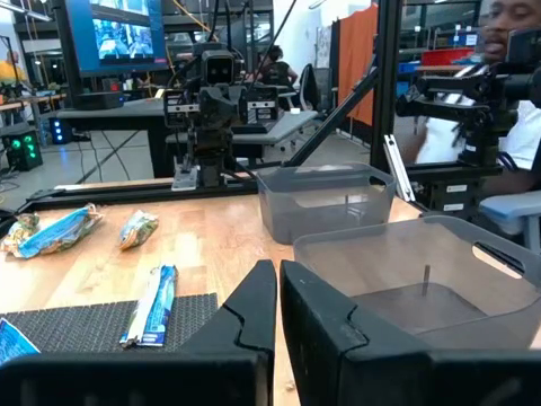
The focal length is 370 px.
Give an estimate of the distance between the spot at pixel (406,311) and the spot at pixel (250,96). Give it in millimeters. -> About 403 mm apart.
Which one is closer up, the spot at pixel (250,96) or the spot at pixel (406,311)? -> The nearer one is the spot at pixel (406,311).
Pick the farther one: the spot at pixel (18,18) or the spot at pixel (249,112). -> It would be the spot at pixel (18,18).
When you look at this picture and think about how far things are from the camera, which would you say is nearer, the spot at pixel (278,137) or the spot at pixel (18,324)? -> It looks like the spot at pixel (18,324) is nearer.
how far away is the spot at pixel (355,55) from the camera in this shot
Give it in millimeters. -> It's 3367 mm away.
